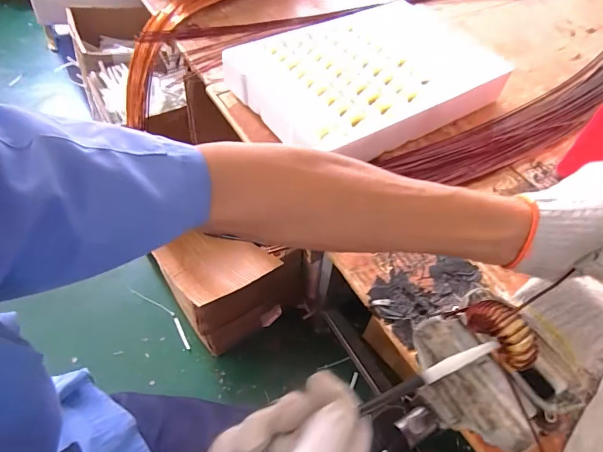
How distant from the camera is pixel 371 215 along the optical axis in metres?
0.30

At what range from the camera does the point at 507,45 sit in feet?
2.70

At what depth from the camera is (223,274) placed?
0.94 m

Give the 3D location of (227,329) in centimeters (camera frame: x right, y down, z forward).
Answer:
(-20.4, 28.6, 109.6)

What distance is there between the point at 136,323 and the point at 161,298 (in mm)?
107

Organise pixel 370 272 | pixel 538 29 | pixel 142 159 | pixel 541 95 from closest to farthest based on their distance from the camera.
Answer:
pixel 142 159
pixel 370 272
pixel 541 95
pixel 538 29

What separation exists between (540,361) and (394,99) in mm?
434

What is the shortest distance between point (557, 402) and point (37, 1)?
212.5 centimetres

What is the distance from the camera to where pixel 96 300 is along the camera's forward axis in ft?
4.14

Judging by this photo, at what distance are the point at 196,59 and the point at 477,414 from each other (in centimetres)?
74.3

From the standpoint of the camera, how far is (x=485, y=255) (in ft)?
1.02

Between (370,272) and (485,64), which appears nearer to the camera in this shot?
(370,272)

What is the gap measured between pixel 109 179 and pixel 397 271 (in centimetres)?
35.6

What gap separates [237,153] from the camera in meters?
0.30

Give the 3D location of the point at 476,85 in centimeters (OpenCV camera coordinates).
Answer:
(28.0, -22.5, 63.5)

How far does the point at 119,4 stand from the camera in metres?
1.49

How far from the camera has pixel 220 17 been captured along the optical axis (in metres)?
0.88

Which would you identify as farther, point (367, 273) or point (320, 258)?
point (320, 258)

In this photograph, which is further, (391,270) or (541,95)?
(541,95)

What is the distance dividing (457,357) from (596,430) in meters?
0.22

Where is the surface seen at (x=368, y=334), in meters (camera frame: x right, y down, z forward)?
(0.203, 0.329, 1.204)

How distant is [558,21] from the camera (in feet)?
3.02

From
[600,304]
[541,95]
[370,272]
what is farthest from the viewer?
[541,95]
